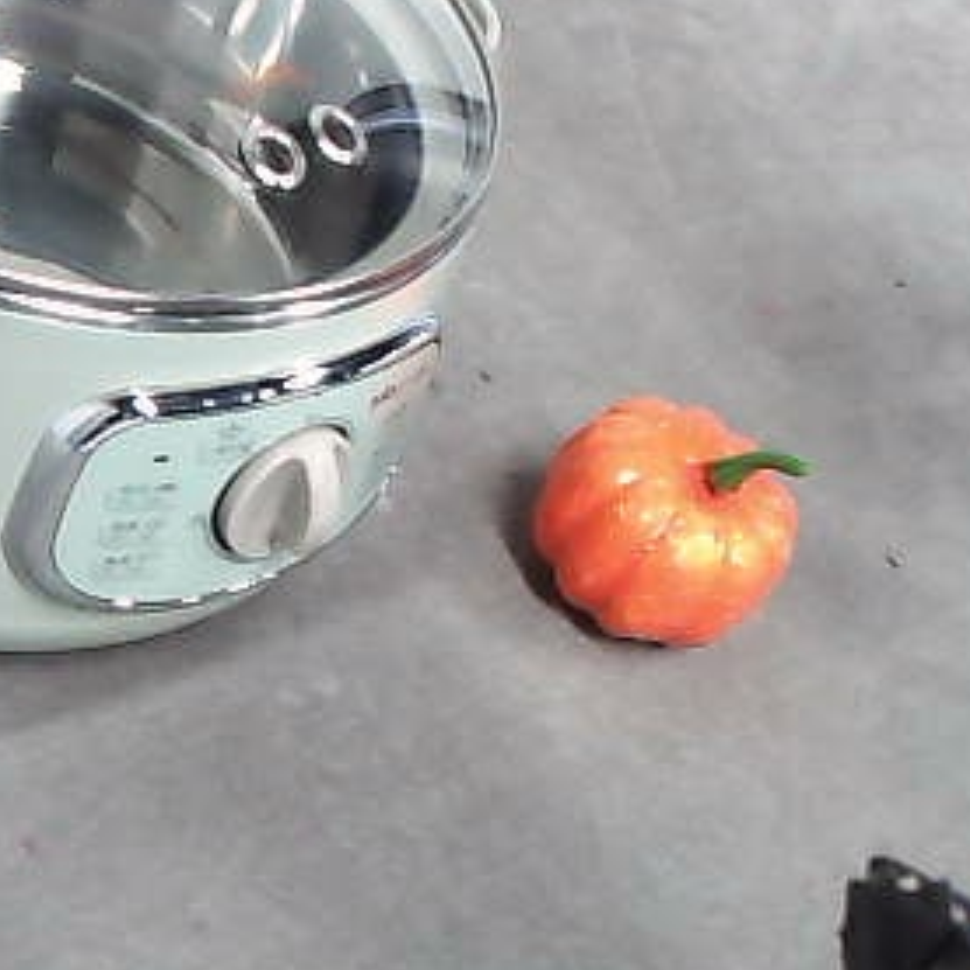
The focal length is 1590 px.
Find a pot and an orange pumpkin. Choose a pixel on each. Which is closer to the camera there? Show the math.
Pot: pixel (40, 306), depth ≈ 32.2 cm
Orange pumpkin: pixel (663, 516), depth ≈ 48.2 cm
Depths: 32.2 < 48.2
Closer to the camera: pot
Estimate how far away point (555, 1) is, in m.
0.77
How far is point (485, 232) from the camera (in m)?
0.63
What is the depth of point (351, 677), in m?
0.47
